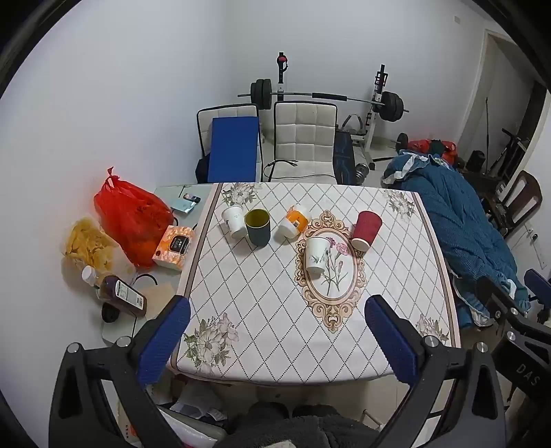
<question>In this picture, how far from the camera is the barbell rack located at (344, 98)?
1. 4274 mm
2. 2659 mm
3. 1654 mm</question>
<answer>3. 1654 mm</answer>
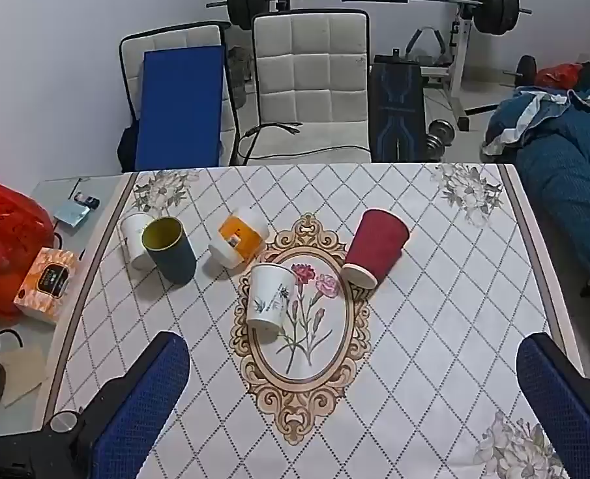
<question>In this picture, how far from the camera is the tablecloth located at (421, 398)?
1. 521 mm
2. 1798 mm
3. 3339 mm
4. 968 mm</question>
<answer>1. 521 mm</answer>
